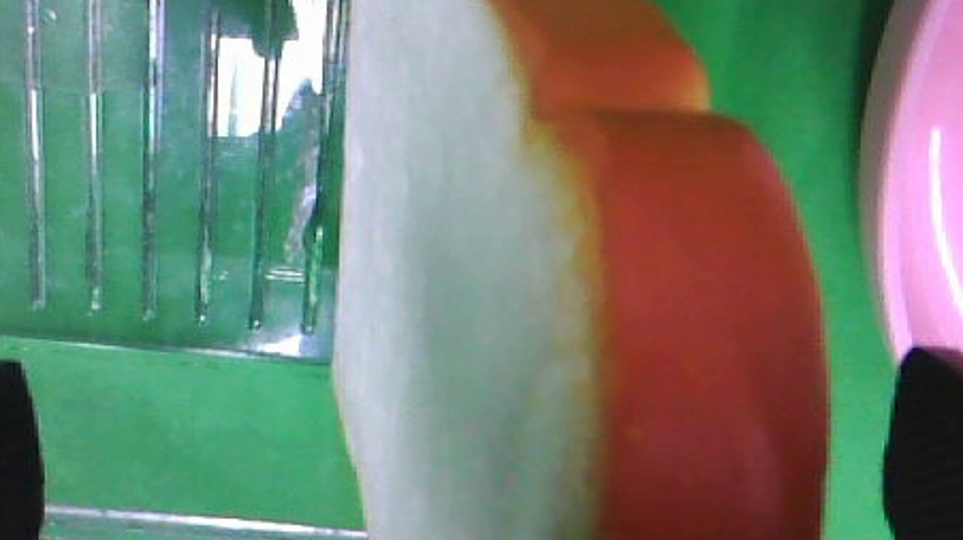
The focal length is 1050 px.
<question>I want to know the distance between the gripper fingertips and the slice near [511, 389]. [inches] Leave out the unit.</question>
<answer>1.3</answer>
